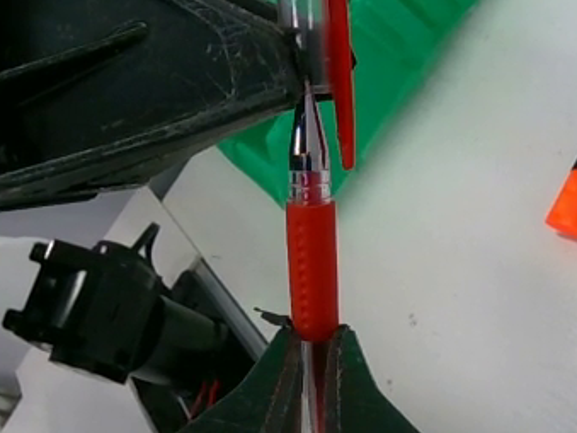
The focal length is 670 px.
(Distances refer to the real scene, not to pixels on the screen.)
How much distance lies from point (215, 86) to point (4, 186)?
53mm

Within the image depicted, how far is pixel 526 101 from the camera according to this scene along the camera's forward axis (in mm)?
415

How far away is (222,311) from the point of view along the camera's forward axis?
54.4 centimetres

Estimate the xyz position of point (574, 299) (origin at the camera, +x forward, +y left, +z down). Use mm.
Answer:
(330, -147, 42)

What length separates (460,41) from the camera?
488 mm

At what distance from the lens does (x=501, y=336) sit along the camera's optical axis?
351 mm

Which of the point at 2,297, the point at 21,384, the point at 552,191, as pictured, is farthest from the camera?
the point at 21,384

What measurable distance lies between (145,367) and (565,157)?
313 millimetres

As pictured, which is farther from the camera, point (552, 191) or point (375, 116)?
point (375, 116)

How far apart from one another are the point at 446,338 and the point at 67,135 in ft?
0.913

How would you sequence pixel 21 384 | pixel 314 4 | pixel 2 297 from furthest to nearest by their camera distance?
1. pixel 21 384
2. pixel 2 297
3. pixel 314 4

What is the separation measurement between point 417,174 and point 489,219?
7.8 cm

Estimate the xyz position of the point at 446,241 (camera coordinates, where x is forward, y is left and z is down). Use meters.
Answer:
(0.410, -0.099, 0.015)

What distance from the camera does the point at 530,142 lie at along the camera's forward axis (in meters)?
0.398

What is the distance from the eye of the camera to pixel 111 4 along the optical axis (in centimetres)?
14.2

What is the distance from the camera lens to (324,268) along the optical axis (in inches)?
5.31

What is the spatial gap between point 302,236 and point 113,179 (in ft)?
0.203

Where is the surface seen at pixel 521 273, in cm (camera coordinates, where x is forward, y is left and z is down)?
(36.0, -12.9, 3.1)

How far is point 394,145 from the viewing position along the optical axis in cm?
48.9

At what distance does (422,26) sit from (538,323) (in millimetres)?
244

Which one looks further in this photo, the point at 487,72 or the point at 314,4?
the point at 487,72

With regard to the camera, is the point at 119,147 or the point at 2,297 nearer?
the point at 119,147

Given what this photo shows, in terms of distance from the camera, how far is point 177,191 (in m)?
0.712
